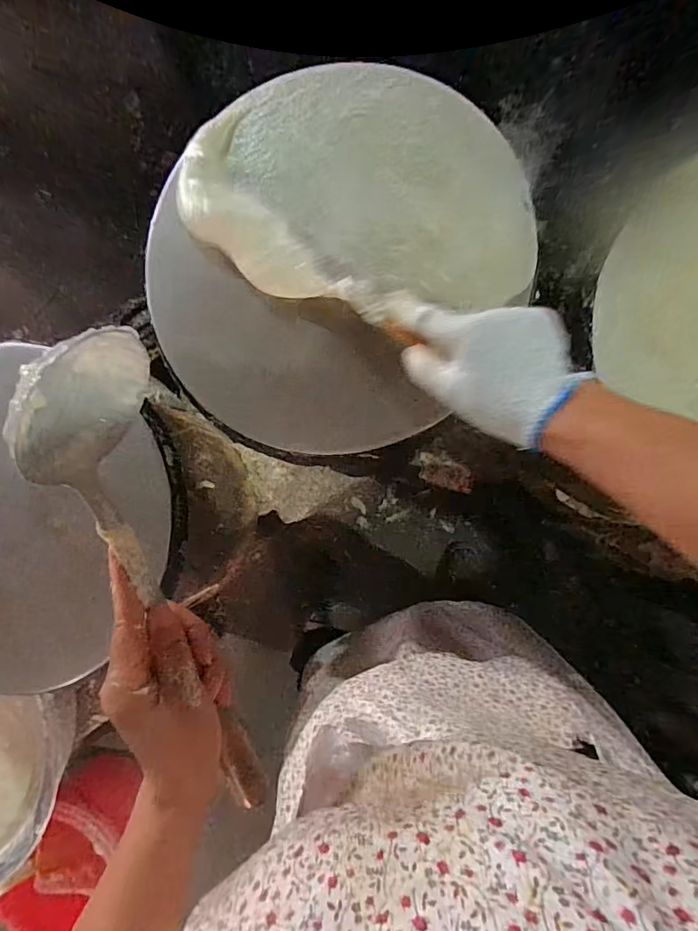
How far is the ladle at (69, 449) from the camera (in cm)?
32.9
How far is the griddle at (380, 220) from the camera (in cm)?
48.5
